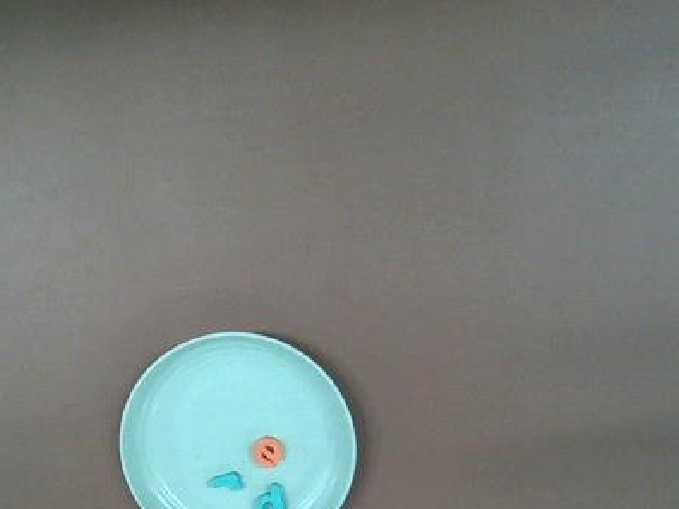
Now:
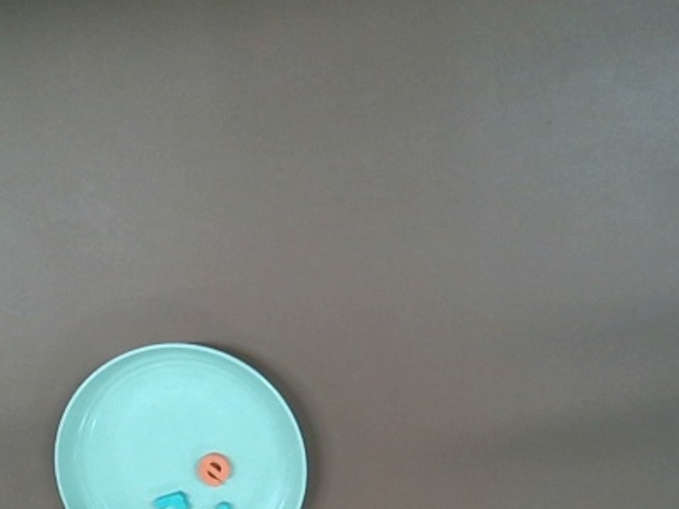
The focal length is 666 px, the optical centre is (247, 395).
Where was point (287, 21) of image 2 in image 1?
[352, 34]
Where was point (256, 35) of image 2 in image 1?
[323, 46]
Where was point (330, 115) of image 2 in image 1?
[389, 123]
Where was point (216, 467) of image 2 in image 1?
[270, 449]
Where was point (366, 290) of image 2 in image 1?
[417, 287]
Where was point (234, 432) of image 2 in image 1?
[288, 417]
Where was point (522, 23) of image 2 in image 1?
[574, 39]
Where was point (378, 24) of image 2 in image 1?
[437, 39]
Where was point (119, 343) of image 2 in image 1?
[183, 331]
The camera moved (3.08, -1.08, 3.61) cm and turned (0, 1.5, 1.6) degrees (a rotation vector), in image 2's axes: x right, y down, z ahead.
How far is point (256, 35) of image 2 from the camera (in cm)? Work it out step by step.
Same point in image 1: (323, 46)
Lens distortion: small
Without the rotation = (323, 46) rotated by (0, -1.5, -1.6) degrees = (296, 45)
Shift in x = 296 - 256 = 40 px
Pixels from centre = 296 - 247 = 49 px
Depth = (focal length * move right - pixels from centre * move ahead) / shift = (666 * 3.08 - 49 * 3.61) / 40 = (2051.28 - 176.89) / 40 = 1874.39 / 40 = 46.9 cm
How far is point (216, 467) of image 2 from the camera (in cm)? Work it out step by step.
Same point in image 1: (270, 449)
Lens distortion: small
Without the rotation = (270, 449) rotated by (0, -1.5, -1.6) degrees = (254, 449)
Shift in x = 254 - 216 = 38 px
Pixels from centre = 254 - 247 = 7 px
Depth = (focal length * move right - pixels from centre * move ahead) / shift = (666 * 3.08 - 7 * 3.61) / 38 = (2051.28 - 25.27) / 38 = 2026.01 / 38 = 53.3 cm
